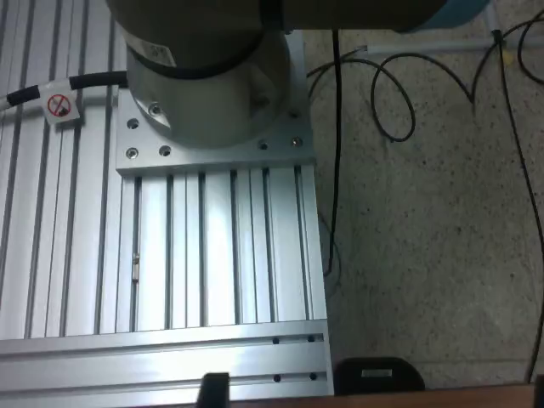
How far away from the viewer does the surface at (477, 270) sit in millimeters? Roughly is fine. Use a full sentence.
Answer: The distance between the lens and the surface at (477, 270) is 1238 mm.
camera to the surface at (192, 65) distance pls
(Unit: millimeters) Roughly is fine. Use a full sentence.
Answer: Along the camera's viewing axis, the surface at (192, 65) is 353 mm out.
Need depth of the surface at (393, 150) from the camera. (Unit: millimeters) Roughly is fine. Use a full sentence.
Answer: The surface at (393, 150) has a depth from the camera of 1344 mm.
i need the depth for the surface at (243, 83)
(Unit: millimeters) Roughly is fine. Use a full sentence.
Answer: From the viewpoint of this photo, the surface at (243, 83) is 394 mm away.
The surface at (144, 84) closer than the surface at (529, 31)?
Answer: yes
